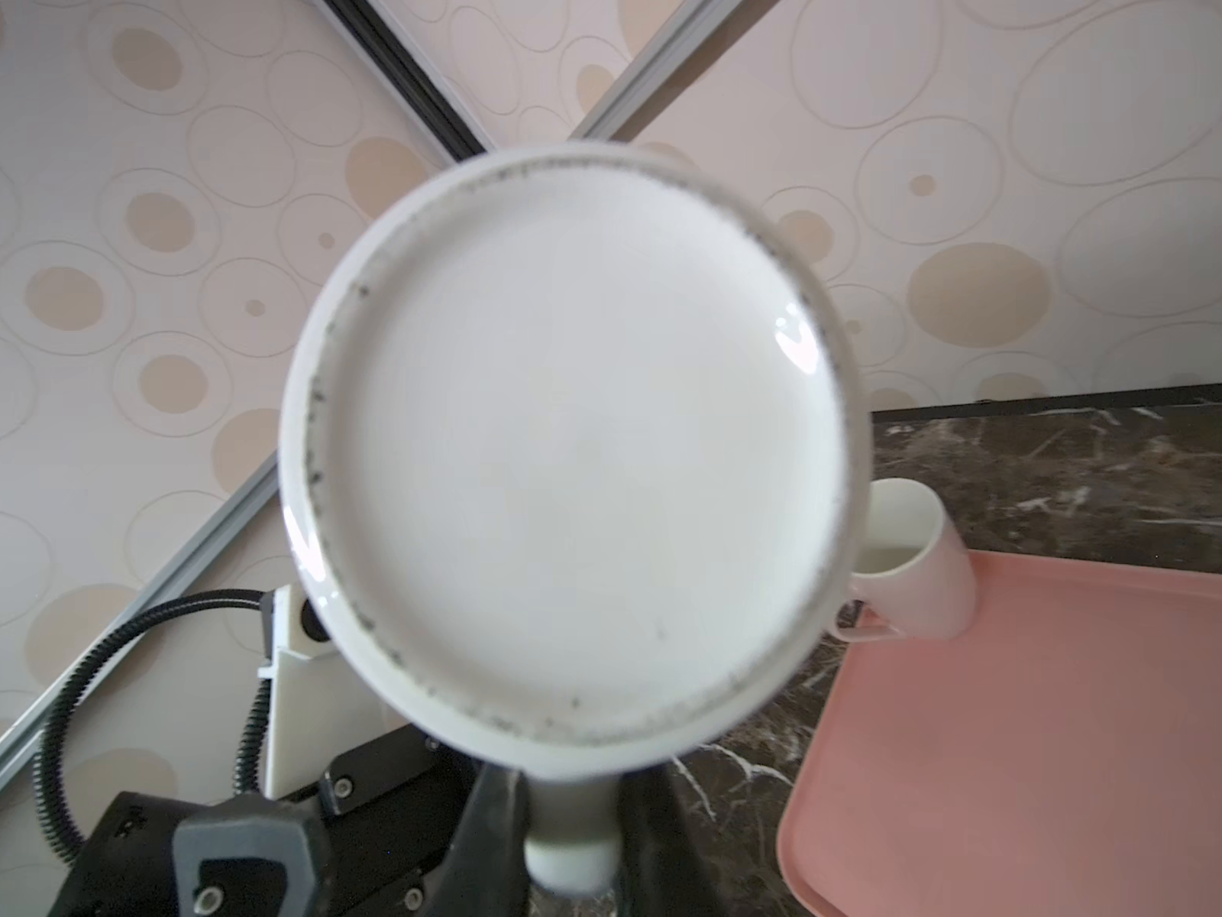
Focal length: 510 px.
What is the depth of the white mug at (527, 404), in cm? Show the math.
True size ≈ 7.2 cm
Opposite edges: (373, 223), (773, 692)
Size in the image = √((773 − 373)² + (692 − 223)²) = 616 px
Distance from the camera = focal length × true size / size in the image = 510 × 7.2 / 616 = 6.0 cm
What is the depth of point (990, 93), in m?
0.353
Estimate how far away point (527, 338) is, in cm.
6.4
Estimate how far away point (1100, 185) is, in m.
0.354
